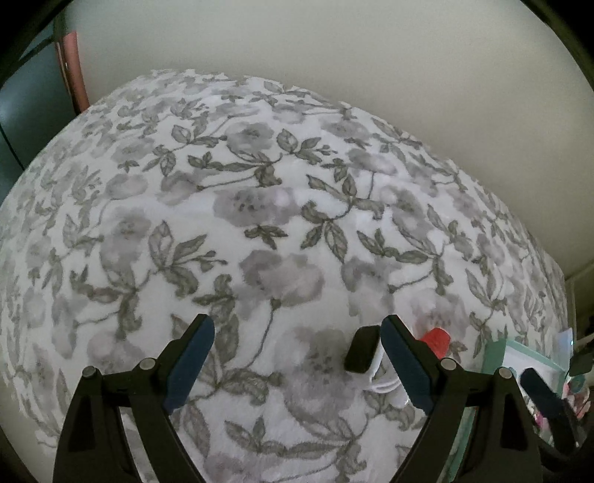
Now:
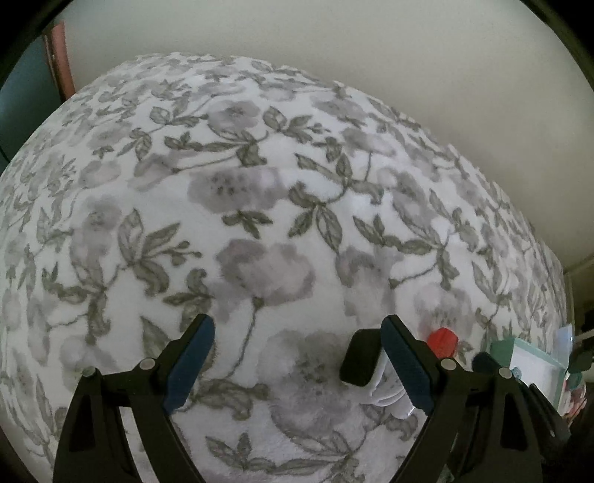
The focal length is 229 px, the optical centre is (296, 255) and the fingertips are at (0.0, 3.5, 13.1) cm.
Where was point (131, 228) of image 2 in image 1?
[162, 238]
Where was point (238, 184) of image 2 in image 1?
[258, 202]
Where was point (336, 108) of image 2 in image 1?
[342, 130]
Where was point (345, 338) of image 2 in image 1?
[349, 334]
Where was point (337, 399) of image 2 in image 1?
[342, 387]
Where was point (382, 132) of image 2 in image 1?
[384, 152]
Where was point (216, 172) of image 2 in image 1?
[238, 191]
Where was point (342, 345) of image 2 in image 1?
[346, 340]
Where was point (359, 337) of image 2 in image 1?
[361, 333]
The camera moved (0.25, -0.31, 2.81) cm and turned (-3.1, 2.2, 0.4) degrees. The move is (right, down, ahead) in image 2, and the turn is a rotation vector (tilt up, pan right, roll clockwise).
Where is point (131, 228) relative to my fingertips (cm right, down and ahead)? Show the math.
Match in image 1: (162, 238)
Lens distortion: too large to triangulate
Depth by eye ≈ 14.3 cm
Right of the camera ≈ -12.7 cm
Down from the camera ≈ -2.1 cm
From the fingertips = (right, down, depth) - fingertips = (-12.7, -2.1, 14.3) - (0.0, 3.5, 13.1) = (-12.7, -5.6, 1.2) cm
Between the fingers? no
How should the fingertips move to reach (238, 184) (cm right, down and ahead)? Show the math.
Match in image 1: (258, 202)
Lens distortion: too large to triangulate
Depth by eye ≈ 16.7 cm
Right of the camera ≈ -4.4 cm
Down from the camera ≈ -5.5 cm
From the fingertips = (right, down, depth) - fingertips = (-4.4, -5.5, 16.7) - (0.0, 3.5, 13.1) = (-4.4, -9.0, 3.6) cm
Between the fingers? no
